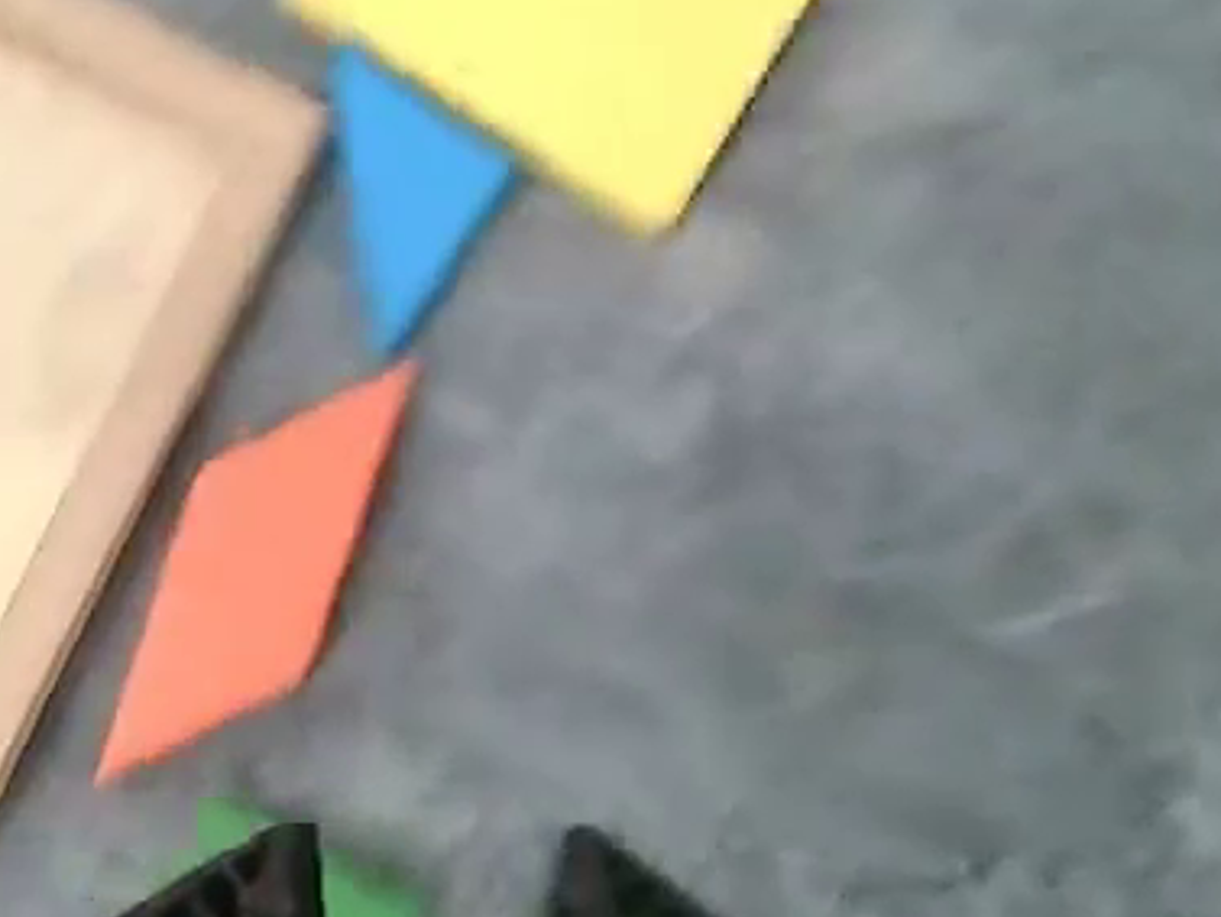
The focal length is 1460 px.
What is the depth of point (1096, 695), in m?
0.234
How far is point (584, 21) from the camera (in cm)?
22.2
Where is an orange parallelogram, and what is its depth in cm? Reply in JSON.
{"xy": [260, 565], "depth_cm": 21.8}
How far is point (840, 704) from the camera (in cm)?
23.1
